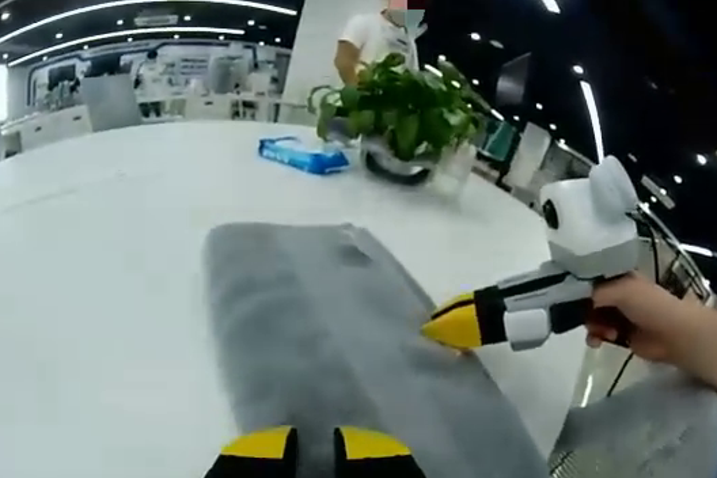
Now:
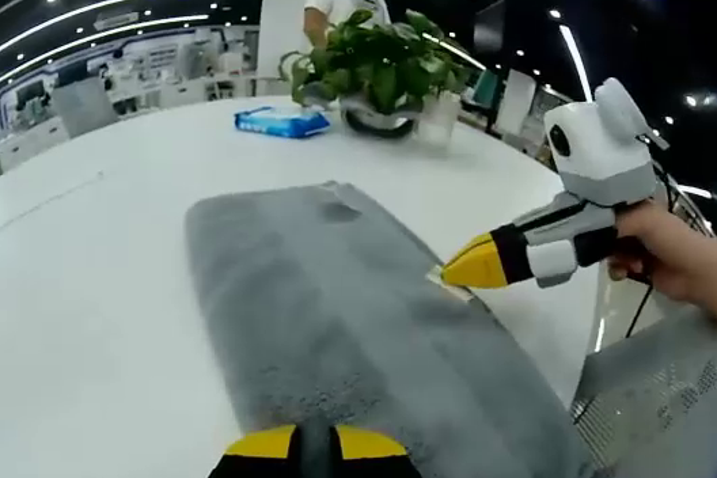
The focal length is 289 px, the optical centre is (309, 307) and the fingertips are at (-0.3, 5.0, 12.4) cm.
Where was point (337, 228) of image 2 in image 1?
[349, 272]
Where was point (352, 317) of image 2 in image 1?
[354, 356]
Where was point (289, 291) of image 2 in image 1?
[299, 326]
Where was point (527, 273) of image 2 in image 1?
[502, 337]
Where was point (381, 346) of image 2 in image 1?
[378, 385]
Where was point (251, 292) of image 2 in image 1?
[264, 322]
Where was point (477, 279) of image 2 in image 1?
[455, 337]
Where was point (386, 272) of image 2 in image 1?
[388, 319]
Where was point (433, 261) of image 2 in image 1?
[430, 314]
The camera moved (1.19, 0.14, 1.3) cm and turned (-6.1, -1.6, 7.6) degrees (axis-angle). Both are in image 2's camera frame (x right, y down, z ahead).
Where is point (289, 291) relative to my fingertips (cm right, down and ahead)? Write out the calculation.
In image 1: (299, 326)
Lens distortion: small
Without the rotation = (299, 326) rotated by (6.1, 1.6, -7.6) degrees = (308, 296)
Parallax in x = 308 - 289 = 19 px
Pixels from centre = 308 - 309 = -1 px
Depth = (focal length × move right - pixels from centre × move ahead) / parallax = (289 × 1.19 - (-1) × 1.3) / 19 = (343.91 - (-1.3)) / 19 = 345.21 / 19 = 18.2 cm
Right of the camera = (x - centre x) × depth / focal length = (289 - 309) × 18.2 / 289 = -1.3 cm
Down from the camera = (y - centre y) × depth / focal length = (291 - 307) × 18.2 / 289 = -1.0 cm
Offset = (right, down, depth) - fingertips = (-1.3, -1.0, 18.2) - (-0.3, 5.0, 12.4) = (-1.0, -6.0, 5.8) cm
Would the fingertips close on that exact spot? no
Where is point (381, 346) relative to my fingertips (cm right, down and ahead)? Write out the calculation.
In image 1: (378, 385)
Lens distortion: too large to triangulate
Estimated depth ≈ 15.5 cm
Right of the camera ≈ 4.0 cm
Down from the camera ≈ 2.2 cm
Offset = (right, down, depth) - fingertips = (4.0, 2.2, 15.5) - (-0.3, 5.0, 12.4) = (4.3, -2.8, 3.1) cm
Would the fingertips close on that exact spot? no
